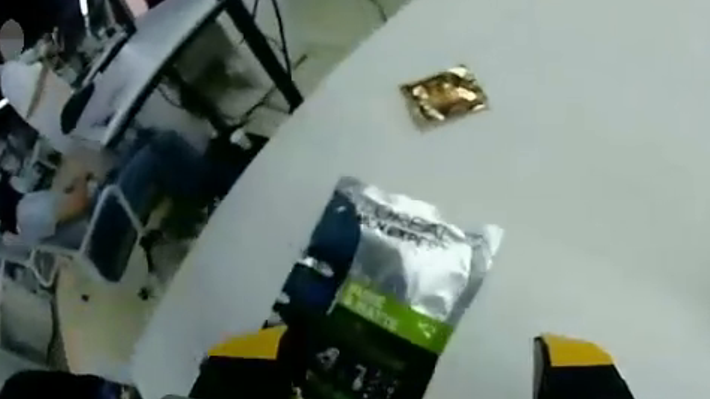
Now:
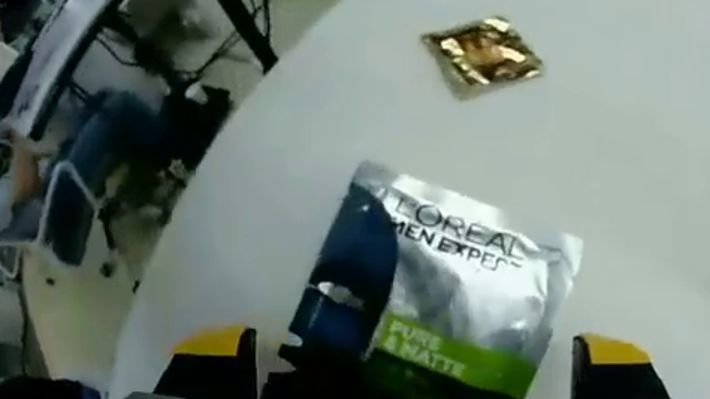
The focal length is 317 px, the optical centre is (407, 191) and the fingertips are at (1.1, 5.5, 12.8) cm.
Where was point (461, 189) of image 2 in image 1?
[411, 194]
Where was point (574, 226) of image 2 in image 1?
[509, 224]
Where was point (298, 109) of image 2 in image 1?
[305, 144]
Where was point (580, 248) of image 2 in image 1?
[500, 235]
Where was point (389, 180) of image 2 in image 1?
[360, 188]
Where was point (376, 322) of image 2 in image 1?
[339, 285]
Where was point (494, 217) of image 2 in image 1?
[431, 212]
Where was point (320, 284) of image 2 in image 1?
[306, 259]
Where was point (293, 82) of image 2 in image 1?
[303, 125]
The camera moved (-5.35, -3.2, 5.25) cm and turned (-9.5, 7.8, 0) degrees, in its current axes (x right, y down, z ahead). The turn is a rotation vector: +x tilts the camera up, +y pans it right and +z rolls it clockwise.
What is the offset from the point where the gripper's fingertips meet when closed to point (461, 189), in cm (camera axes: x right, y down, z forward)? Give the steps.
Match in image 1: (411, 194)
Lens distortion: small
Corrected for the turn = (411, 194) rotated by (9.5, -7.8, 0) degrees = (367, 141)
Shift in x = 367 - 461 = -94 px
Pixels from centre = 367 - 407 = -40 px
Depth = (focal length × move right - pixels from centre × move ahead) / shift = (317 × (-5.35) - (-40) × 5.25) / (-94) = (-1695.95 - (-210)) / (-94) = -1485.95 / (-94) = 15.8 cm
Right of the camera = (x - centre x) × depth / focal length = (461 - 407) × 15.8 / 317 = 2.7 cm
Down from the camera = (y - centre y) × depth / focal length = (189 - 191) × 15.8 / 317 = -0.1 cm
Offset = (right, down, depth) - fingertips = (2.7, -0.1, 15.8) - (1.1, 5.5, 12.8) = (1.6, -5.6, 3.0) cm
If I closed now, would that point be between the fingertips? no
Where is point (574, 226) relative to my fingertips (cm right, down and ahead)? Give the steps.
Match in image 1: (509, 224)
Lens distortion: too large to triangulate
Depth by eye ≈ 14.3 cm
Right of the camera ≈ 8.4 cm
Down from the camera ≈ 1.7 cm
Offset = (right, down, depth) - fingertips = (8.4, 1.7, 14.3) - (1.1, 5.5, 12.8) = (7.3, -3.8, 1.5) cm
If I closed now, would that point be between the fingertips? no
